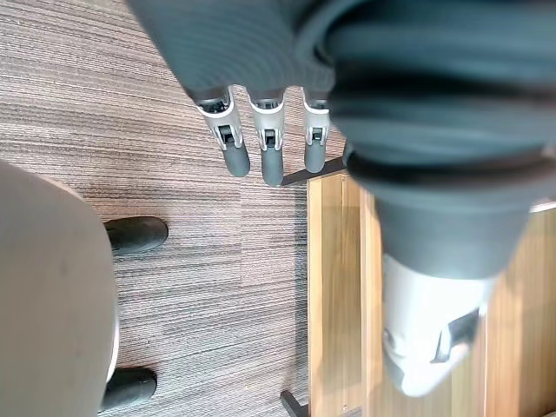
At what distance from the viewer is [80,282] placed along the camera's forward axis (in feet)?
0.46

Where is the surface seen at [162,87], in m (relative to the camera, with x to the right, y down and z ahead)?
(-0.239, -0.251, 0.513)

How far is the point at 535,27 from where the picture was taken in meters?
0.04

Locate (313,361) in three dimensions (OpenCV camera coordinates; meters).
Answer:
(0.062, 0.318, 0.573)

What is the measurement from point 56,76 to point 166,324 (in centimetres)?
48.7

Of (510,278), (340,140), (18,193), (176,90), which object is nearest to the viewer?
(18,193)

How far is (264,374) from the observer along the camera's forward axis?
2.086 feet

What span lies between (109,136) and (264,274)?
420 millimetres

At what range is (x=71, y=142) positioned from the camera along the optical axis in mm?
454

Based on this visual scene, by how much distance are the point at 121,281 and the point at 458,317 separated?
0.56 metres

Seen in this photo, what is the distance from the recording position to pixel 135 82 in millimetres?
493

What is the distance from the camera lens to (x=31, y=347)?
0.10m

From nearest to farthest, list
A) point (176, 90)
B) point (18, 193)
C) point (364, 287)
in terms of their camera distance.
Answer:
point (18, 193)
point (364, 287)
point (176, 90)

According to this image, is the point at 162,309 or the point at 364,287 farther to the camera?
the point at 162,309

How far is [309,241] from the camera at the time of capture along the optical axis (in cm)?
57.4

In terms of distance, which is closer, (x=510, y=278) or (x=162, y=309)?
(x=510, y=278)

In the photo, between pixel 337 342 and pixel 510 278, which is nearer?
pixel 510 278

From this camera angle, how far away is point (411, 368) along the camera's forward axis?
75 mm

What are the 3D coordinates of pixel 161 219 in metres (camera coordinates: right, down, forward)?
(-0.242, 0.006, 0.514)

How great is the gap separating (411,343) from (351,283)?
1.768 ft

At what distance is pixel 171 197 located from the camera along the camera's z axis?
529mm

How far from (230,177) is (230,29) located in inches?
20.91

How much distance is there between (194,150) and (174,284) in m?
0.28
